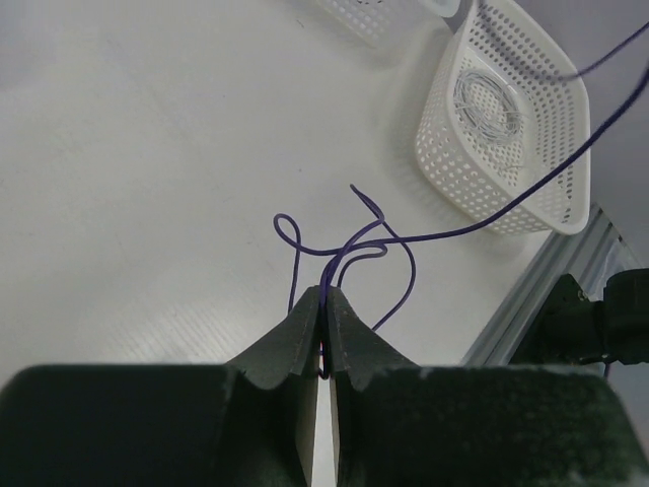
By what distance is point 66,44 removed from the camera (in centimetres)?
32.7

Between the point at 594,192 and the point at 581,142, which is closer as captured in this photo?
the point at 581,142

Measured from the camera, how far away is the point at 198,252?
0.324 metres

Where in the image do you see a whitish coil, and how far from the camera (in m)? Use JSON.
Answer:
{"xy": [488, 101], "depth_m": 0.612}

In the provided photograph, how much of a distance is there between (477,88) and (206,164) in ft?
1.500

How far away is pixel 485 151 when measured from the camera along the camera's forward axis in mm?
563

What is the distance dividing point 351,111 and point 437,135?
0.341ft

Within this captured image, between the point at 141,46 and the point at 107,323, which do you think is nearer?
the point at 107,323

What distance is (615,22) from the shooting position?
56.3cm

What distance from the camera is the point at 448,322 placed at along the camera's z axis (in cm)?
43.2

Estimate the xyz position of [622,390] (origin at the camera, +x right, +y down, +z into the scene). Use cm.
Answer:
(41.4, 19.6, 55.2)

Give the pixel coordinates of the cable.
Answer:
(350, 244)

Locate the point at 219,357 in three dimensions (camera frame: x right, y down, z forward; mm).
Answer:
(-83, 83, 305)

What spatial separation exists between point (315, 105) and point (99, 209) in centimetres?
25.0

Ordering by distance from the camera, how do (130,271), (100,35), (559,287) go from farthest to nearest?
1. (559,287)
2. (100,35)
3. (130,271)

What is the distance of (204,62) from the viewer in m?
0.387

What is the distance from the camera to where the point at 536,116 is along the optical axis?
65.1cm

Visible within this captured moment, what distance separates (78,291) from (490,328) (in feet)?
1.351

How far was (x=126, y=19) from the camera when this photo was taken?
361mm
